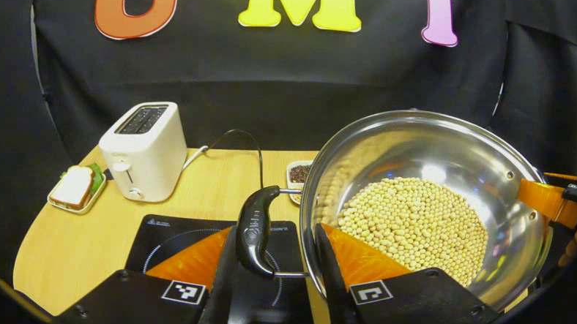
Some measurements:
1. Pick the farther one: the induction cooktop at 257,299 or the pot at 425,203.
the induction cooktop
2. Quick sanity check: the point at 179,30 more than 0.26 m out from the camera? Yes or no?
yes
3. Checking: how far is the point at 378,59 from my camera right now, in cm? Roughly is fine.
58 cm
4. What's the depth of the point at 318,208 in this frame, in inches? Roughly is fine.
7 in
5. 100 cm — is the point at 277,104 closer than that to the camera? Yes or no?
yes
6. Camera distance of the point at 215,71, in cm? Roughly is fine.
56 cm
